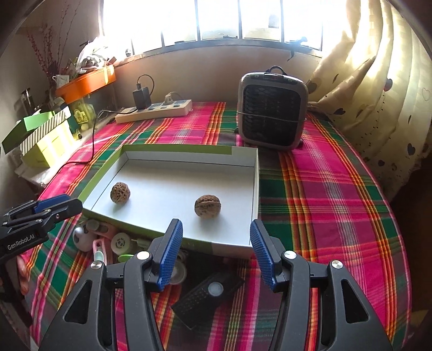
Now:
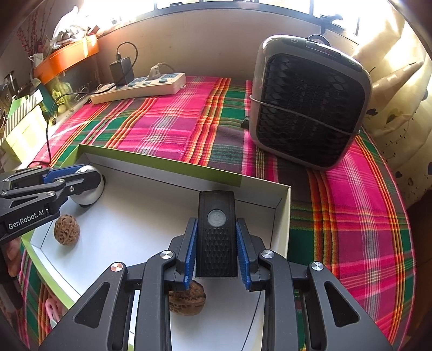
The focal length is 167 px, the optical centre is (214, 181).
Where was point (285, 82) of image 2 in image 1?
[254, 100]
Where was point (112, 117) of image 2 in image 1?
[140, 131]
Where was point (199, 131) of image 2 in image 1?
[207, 136]
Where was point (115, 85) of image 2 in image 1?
[137, 108]
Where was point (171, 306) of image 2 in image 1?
[201, 209]
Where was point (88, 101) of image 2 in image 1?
[111, 121]
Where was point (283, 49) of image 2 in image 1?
[251, 82]
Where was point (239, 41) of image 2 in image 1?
[230, 72]
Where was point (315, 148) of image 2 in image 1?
[278, 135]
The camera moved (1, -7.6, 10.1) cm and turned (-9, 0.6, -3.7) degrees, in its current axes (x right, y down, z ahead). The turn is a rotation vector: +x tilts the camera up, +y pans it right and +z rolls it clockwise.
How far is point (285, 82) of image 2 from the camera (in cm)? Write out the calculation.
Match in image 1: (254, 100)
Lens distortion: too large to triangulate
Estimated depth ≈ 11.2 cm
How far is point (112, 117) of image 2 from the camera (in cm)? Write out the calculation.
Match in image 1: (140, 131)
Lens distortion: too large to triangulate
Estimated depth ≈ 25.3 cm
